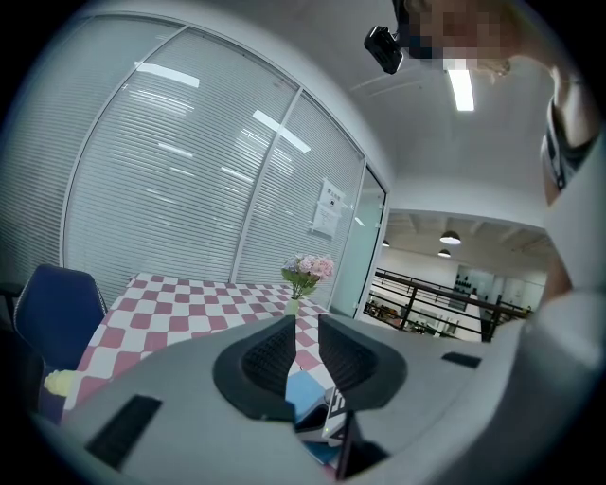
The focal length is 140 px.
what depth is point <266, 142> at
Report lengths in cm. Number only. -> 83.0
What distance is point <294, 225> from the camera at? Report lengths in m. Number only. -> 1.086
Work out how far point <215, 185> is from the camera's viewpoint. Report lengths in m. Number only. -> 0.698
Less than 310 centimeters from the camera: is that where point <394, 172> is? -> yes
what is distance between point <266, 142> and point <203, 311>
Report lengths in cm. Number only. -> 102.6
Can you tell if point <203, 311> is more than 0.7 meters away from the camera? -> no
